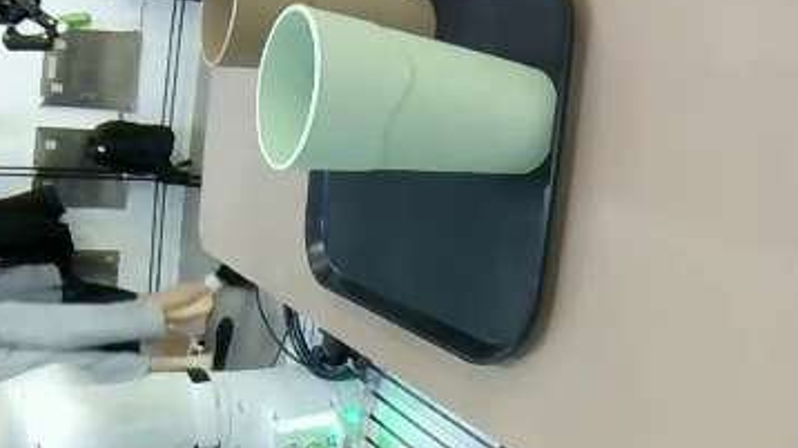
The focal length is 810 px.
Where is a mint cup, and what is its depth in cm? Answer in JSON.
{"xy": [357, 92], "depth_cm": 38.1}
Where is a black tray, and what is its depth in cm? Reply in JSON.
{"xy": [442, 252], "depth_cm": 56.6}
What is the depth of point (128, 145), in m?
3.96
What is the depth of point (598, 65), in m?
0.42
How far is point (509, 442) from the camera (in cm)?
49.7
